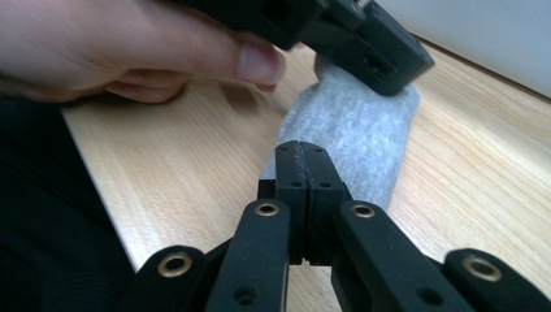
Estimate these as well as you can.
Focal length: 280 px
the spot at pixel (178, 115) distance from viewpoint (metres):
0.152
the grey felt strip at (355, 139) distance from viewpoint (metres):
0.101
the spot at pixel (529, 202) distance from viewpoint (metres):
0.121
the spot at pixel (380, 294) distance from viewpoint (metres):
0.050
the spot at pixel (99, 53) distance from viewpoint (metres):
0.098
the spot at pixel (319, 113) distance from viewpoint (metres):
0.102
